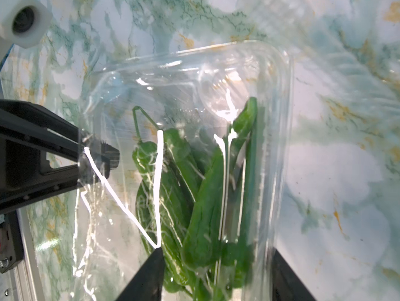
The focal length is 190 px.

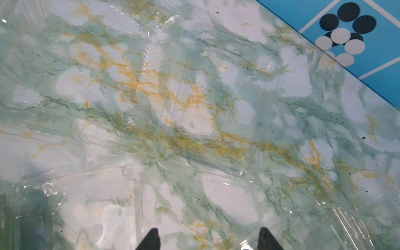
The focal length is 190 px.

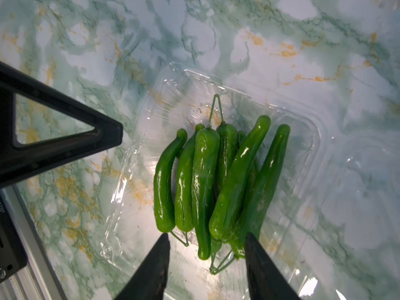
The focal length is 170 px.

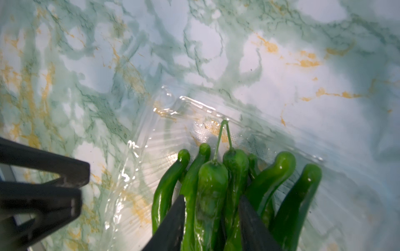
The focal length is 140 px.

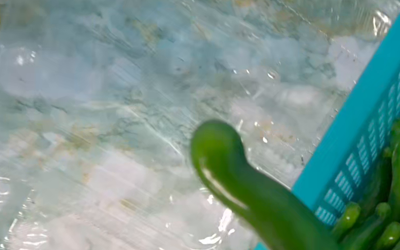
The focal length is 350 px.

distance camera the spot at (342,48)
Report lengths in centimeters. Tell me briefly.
Roughly 26.2 cm from the viewpoint.

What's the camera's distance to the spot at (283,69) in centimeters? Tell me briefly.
Maybe 27.2 cm.

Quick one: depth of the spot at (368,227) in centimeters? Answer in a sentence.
Its depth is about 18.5 cm.

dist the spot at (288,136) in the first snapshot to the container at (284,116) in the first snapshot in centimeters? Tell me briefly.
Close to 1.3 cm.

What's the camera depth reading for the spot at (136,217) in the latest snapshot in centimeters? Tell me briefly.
About 27.9 cm from the camera.

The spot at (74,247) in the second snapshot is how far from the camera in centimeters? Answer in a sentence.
The camera is 20.3 cm from the spot at (74,247) in the second snapshot.

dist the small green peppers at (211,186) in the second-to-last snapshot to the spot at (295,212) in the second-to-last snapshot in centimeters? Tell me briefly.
Around 5.8 cm, point to point.

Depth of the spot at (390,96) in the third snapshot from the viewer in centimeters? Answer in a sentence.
It's about 14.8 cm away.

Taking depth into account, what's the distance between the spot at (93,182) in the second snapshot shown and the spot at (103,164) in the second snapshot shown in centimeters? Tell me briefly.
About 2.1 cm.

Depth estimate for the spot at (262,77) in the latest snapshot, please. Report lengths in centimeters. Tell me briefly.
Depth: 27.5 cm.

